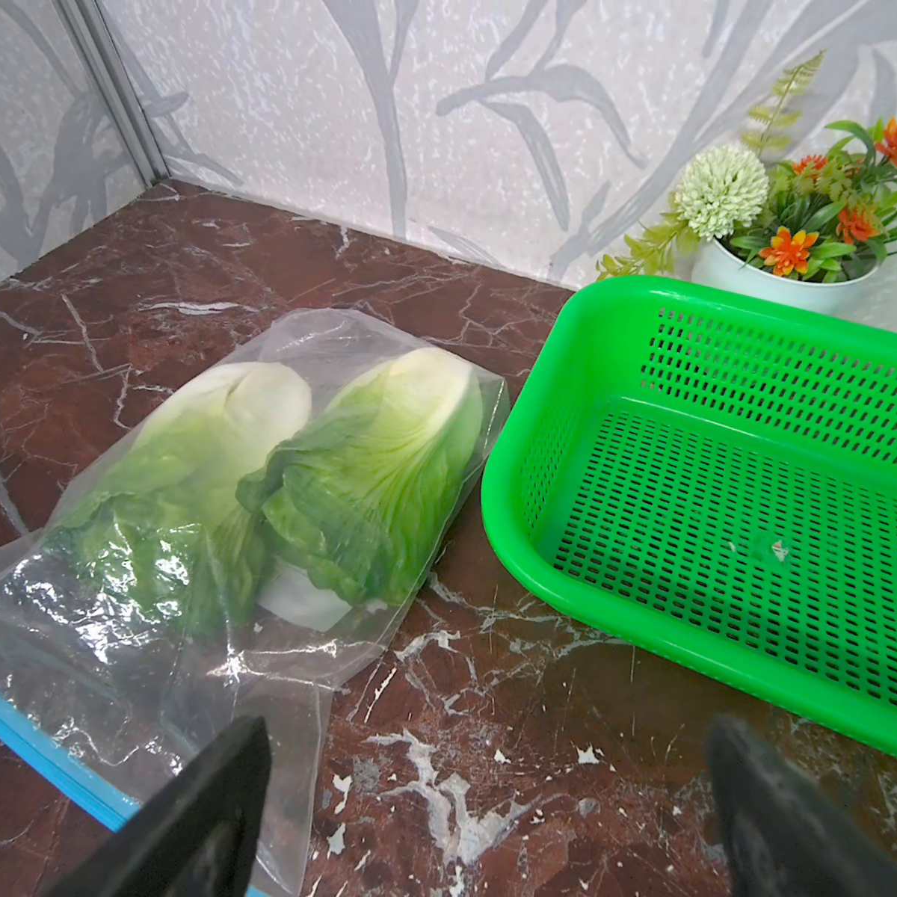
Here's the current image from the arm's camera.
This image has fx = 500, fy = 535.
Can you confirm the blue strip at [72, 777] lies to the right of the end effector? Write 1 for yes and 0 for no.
0

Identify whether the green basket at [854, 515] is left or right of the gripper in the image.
Right

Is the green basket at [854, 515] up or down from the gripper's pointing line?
Down

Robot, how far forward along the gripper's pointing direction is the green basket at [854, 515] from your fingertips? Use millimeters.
258 millimeters

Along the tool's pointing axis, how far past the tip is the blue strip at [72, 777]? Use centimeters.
8.3 centimeters

